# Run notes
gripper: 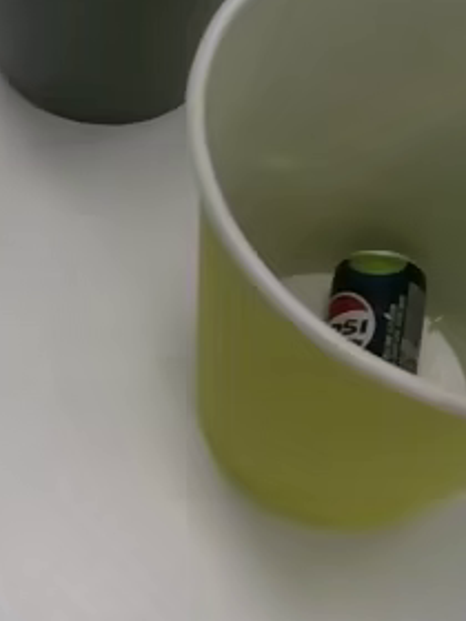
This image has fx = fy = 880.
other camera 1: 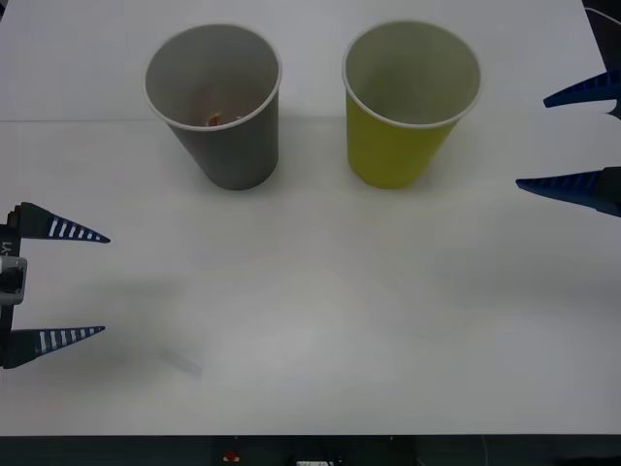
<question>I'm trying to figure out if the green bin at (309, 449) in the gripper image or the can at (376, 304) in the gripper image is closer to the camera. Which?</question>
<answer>It looks like the green bin is nearer.</answer>
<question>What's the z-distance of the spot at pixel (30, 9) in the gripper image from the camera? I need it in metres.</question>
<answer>Roughly 0.48 meters.</answer>
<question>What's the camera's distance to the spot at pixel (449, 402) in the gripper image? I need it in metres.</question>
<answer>0.25 meters, roughly.</answer>
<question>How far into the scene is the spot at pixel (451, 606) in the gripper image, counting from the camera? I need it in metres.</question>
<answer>About 0.45 meters.</answer>
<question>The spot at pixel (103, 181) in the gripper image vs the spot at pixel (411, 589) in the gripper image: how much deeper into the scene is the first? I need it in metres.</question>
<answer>Roughly 0.09 meters farther from the camera.</answer>
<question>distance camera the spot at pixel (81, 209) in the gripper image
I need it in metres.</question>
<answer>0.53 meters or so.</answer>
